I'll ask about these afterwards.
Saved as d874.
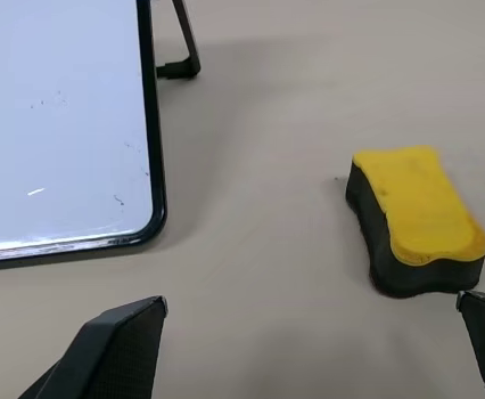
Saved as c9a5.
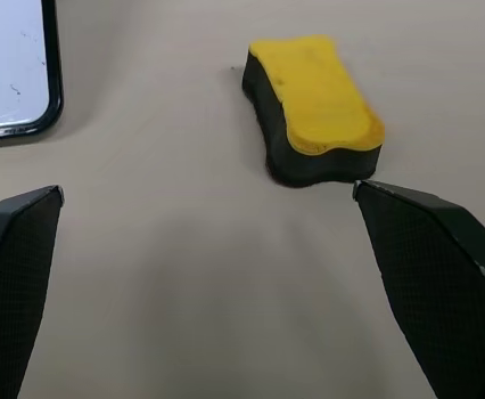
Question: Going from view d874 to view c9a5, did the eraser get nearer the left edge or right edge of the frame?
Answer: left edge

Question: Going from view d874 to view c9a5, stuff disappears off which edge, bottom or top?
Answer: top

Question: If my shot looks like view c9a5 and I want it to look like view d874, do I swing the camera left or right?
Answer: left

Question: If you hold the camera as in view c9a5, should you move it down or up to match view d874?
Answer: up

